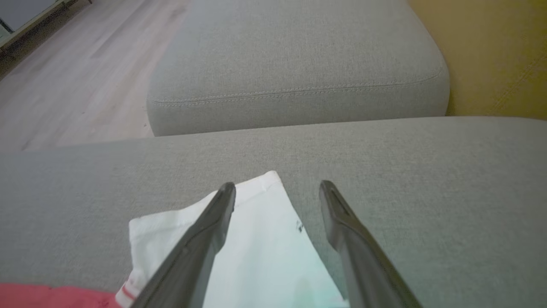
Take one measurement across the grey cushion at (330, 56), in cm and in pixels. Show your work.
Physical size ≈ 50.9 cm
Edges: (156, 69), (438, 49)
Size in the image = √((438 - 156)² + (69 - 49)²) = 283 px
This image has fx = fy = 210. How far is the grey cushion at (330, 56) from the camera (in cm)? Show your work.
Depth = focal length × physical size / size in the image = 210 × 50.9 / 283 = 37.8 cm
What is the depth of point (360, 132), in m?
0.23
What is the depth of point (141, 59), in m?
1.17
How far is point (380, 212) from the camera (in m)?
0.17
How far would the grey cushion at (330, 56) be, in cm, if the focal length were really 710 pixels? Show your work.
Depth = focal length × physical size / size in the image = 710 × 50.9 / 283 = 127.7 cm
